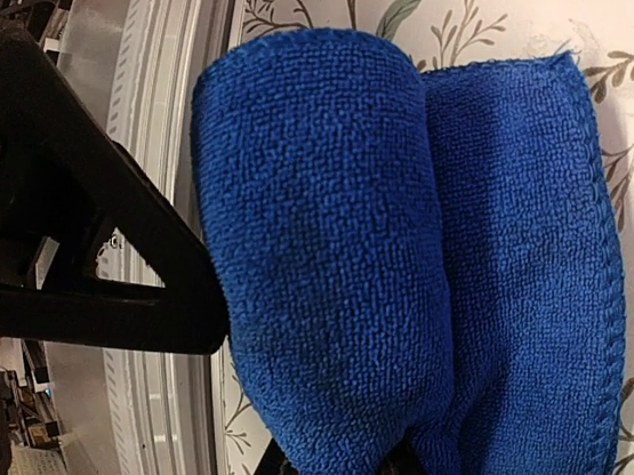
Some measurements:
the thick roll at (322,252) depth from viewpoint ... 6.5 centimeters.
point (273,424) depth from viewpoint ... 7.0 centimeters.
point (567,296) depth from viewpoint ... 7.4 centimeters.
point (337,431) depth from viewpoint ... 6.7 centimeters.
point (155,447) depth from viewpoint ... 22.9 centimeters.
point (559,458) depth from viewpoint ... 7.2 centimeters.
